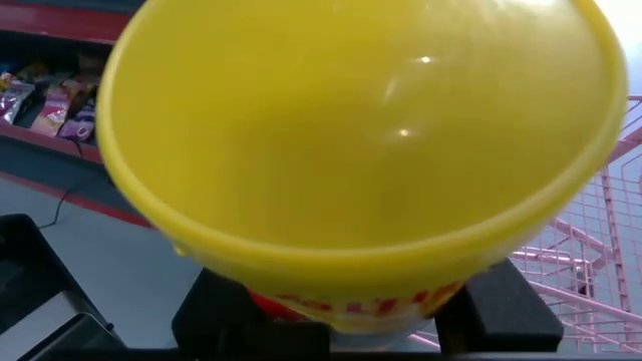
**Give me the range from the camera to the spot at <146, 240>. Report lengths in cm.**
129.0 centimeters or so.

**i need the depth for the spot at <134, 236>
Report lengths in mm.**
Its depth is about 1307 millimeters.

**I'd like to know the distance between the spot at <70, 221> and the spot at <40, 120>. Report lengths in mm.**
582 millimeters

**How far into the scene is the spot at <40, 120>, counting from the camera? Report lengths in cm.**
Approximately 97.7 centimeters.

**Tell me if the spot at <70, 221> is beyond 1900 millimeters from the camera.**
No.

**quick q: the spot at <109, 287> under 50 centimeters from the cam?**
No.

